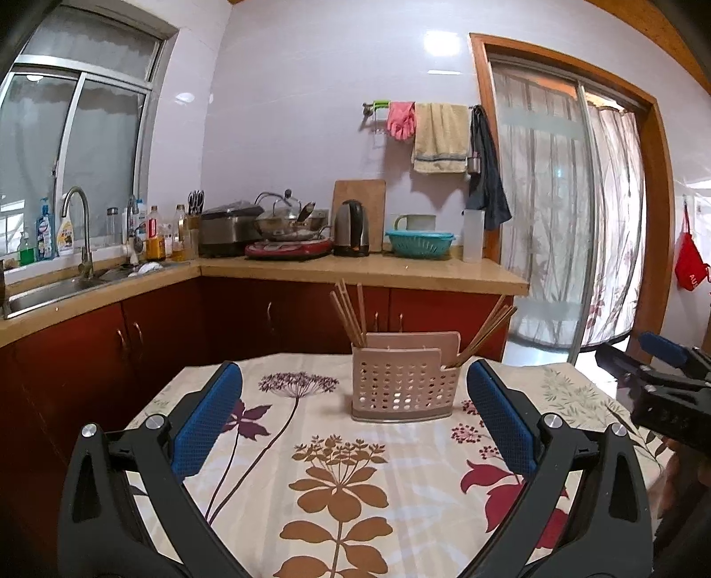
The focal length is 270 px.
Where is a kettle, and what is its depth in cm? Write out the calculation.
Position in the image: (351, 241)
Opposite edges: (334, 228), (368, 228)
Span in pixels = 368 - 334 = 34 px
Real span ≈ 13.3 cm
Distance from the camera = focal length · real span / span in pixels = 270 · 13.3 / 34 = 105.6 cm
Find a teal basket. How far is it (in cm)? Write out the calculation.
Position in the image: (408, 243)
Opposite edges: (391, 243), (450, 245)
Span in pixels = √((450 - 391)² + (245 - 243)²) = 59 px
Real span ≈ 23.5 cm
Distance from the camera = focal length · real span / span in pixels = 270 · 23.5 / 59 = 107.5 cm
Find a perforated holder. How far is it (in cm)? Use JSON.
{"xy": [401, 382], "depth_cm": 40.7}
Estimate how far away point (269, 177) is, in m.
1.365
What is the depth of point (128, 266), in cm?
91.3
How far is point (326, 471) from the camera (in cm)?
31.6
